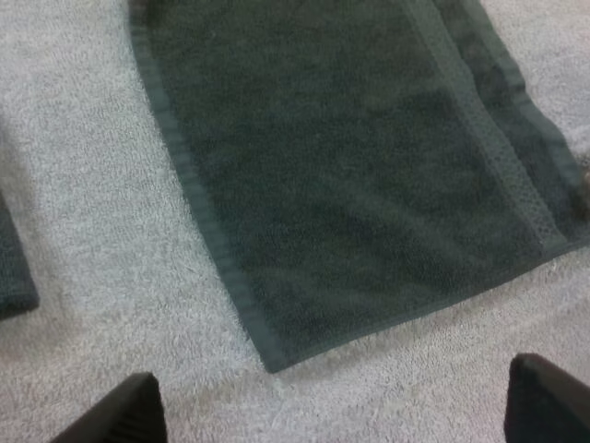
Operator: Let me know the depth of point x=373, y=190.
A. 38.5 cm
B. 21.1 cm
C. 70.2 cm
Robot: A.
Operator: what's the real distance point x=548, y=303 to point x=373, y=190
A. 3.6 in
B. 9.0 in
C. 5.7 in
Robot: C.
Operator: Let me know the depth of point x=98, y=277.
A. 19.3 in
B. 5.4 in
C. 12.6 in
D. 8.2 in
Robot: C.
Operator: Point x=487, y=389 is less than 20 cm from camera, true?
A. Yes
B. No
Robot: B.
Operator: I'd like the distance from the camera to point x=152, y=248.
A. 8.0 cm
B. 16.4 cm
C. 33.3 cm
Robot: C.
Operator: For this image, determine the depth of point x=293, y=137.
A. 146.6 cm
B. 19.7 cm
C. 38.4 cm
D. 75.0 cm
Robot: C.
